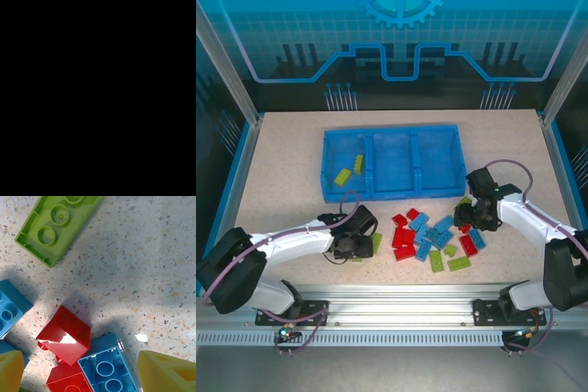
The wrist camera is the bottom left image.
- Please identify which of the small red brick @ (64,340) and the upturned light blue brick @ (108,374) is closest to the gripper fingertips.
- the small red brick
